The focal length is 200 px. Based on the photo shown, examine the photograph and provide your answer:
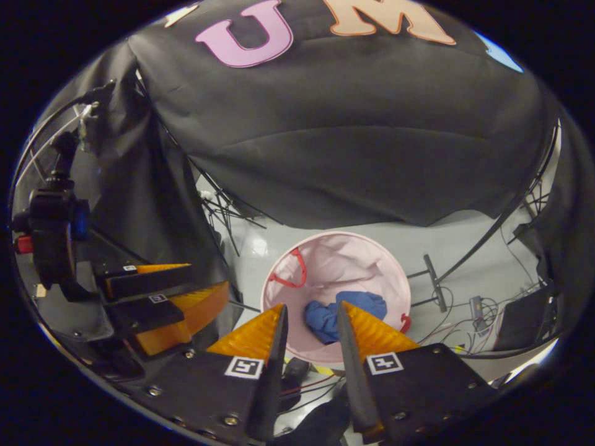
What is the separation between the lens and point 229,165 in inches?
28.15

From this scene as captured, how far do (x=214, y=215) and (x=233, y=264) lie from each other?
0.345 m

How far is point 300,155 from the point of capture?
633 mm

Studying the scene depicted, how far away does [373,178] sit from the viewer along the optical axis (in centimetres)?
65.9

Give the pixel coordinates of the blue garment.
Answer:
(370, 306)

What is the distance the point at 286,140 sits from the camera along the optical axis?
0.592 meters

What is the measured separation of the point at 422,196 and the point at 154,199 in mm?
1049

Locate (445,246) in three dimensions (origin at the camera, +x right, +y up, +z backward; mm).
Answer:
(785, -139, -834)

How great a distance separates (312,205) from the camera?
2.893 feet

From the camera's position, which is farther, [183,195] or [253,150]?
[183,195]

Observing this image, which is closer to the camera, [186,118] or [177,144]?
[186,118]

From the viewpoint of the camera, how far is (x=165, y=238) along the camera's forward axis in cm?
69.9

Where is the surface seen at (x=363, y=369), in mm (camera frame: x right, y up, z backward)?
(27, -71, -58)

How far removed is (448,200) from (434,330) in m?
0.703

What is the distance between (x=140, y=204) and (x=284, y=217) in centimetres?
67.6

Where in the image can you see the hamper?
(337, 266)

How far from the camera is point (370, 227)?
1.008 metres

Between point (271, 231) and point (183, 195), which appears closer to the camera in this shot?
point (183, 195)

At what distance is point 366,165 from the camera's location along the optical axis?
0.611 metres
